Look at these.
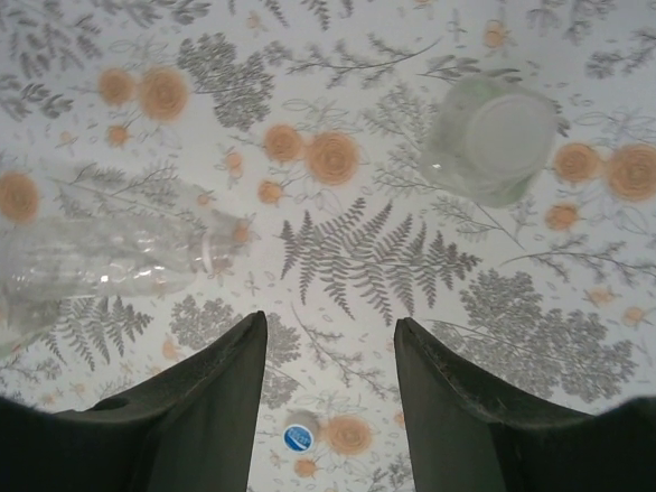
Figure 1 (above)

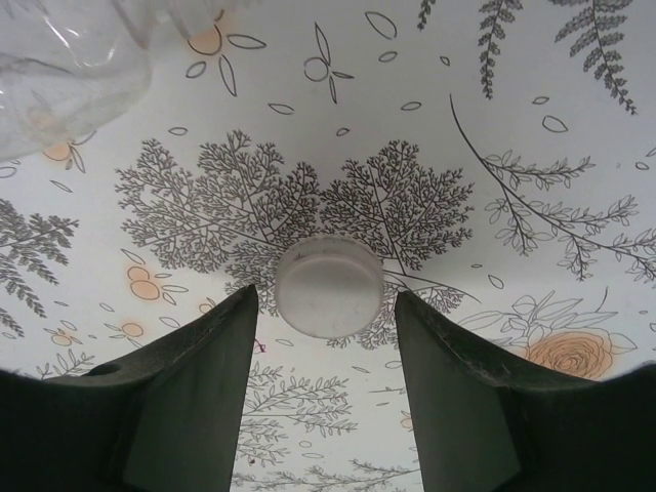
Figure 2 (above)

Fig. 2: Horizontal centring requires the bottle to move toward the right.
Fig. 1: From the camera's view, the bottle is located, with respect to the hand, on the left.
